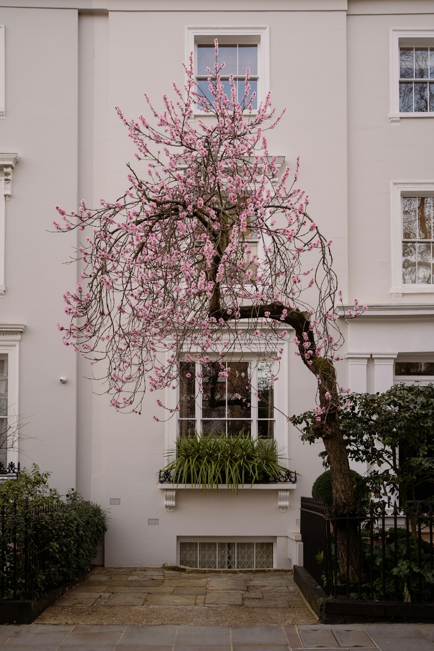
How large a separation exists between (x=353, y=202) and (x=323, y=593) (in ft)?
21.1

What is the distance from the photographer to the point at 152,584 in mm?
9164

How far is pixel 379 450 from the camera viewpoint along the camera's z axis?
24.4ft

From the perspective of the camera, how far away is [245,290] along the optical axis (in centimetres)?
681

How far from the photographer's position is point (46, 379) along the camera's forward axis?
1068 centimetres

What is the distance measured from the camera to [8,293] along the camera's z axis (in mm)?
10758

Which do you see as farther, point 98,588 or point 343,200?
point 343,200

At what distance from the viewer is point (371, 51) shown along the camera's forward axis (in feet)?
36.7

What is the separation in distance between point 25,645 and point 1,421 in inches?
201

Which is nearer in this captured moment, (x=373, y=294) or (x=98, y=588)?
(x=98, y=588)

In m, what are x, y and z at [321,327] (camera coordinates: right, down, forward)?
(1.69, 0.03, 10.50)

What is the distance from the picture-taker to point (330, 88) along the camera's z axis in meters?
11.1

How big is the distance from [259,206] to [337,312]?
14.1 feet

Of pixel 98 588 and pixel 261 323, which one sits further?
pixel 261 323

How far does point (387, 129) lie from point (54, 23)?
5961 millimetres

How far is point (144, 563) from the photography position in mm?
10445

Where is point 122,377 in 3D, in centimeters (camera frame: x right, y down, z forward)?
(-144, 80, 993)

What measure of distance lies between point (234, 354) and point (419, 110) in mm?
5314

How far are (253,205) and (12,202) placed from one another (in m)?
5.52

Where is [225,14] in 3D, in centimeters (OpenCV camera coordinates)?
(14, -530, 1111)

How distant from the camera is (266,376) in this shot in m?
11.0
